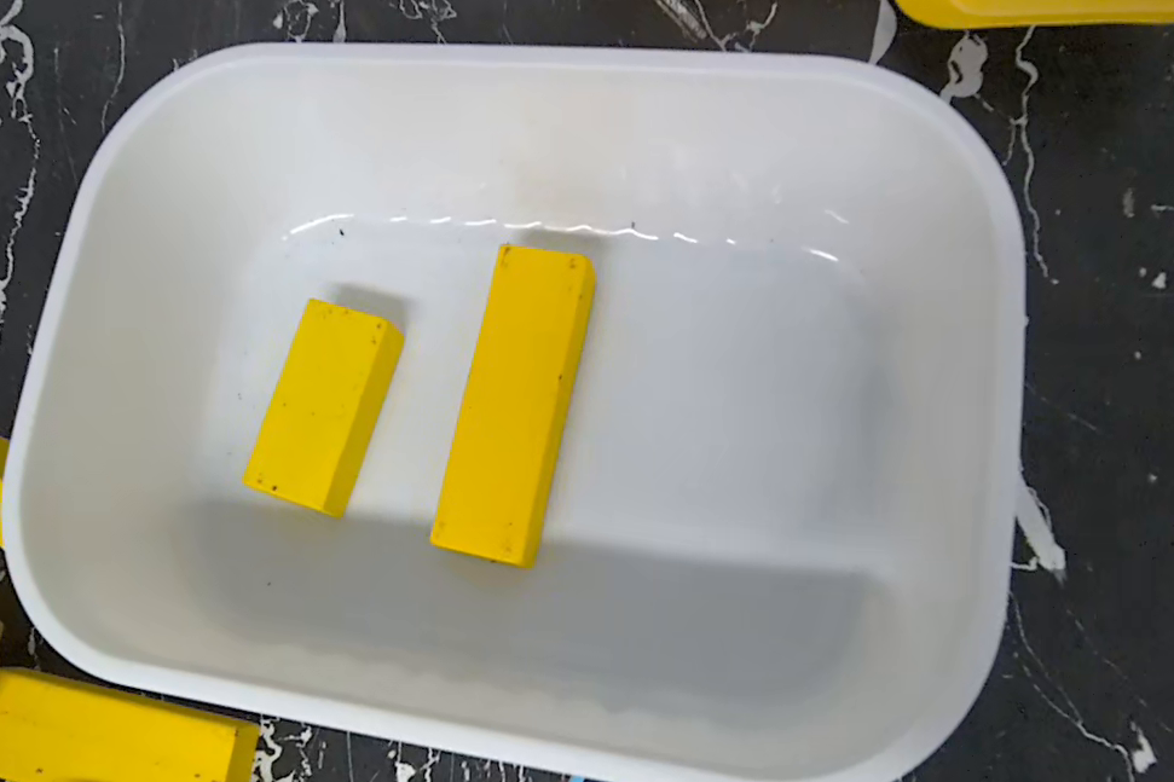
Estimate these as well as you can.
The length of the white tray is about 24.4 cm.
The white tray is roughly 16.2 cm across.
